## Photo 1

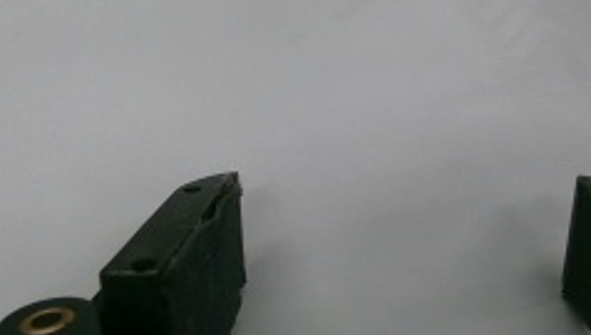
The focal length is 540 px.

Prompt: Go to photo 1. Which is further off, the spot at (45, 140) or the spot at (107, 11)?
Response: The spot at (107, 11)

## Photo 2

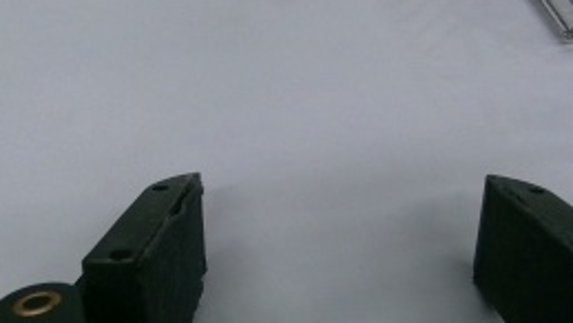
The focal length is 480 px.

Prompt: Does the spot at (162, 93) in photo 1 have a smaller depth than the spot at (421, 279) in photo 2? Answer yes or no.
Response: No

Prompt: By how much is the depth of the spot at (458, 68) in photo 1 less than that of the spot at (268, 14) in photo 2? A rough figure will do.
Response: 2 centimeters

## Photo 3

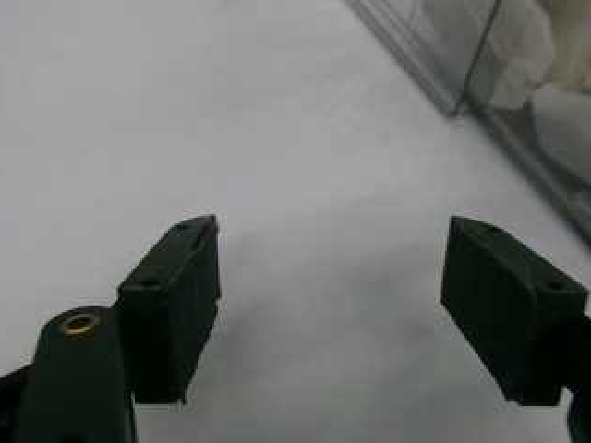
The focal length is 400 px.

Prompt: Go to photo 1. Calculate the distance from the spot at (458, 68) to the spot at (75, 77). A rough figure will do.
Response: About 10 centimeters

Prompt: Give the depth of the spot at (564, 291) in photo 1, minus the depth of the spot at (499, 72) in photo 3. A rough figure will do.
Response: -3 centimeters

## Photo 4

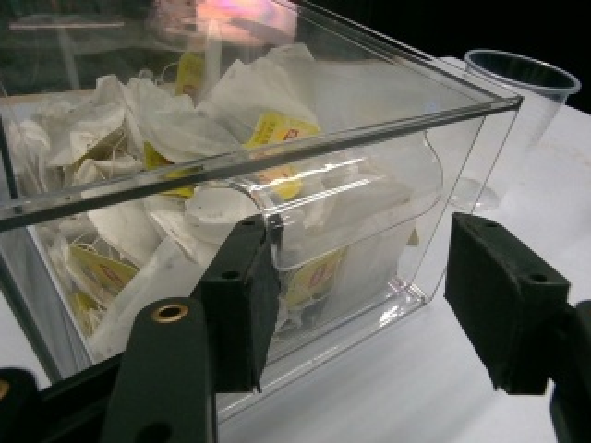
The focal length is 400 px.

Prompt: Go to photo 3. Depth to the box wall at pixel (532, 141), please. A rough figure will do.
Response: About 13 centimeters

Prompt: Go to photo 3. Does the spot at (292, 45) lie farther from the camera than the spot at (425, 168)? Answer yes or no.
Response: Yes

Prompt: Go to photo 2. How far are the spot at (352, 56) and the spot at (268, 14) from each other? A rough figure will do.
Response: About 3 centimeters

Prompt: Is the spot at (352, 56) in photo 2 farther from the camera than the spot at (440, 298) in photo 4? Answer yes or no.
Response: No

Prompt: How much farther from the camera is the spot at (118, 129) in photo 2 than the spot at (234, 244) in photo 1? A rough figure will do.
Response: 4 centimeters

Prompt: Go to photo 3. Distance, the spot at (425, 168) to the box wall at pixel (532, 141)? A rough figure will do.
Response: About 4 centimeters

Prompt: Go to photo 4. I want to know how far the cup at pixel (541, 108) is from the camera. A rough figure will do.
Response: About 22 centimeters

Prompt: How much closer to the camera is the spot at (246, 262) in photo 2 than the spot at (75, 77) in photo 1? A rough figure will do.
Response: 3 centimeters

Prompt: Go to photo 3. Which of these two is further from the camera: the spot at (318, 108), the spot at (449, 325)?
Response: The spot at (318, 108)

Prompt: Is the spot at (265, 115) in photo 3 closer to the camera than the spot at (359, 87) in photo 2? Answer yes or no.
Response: No

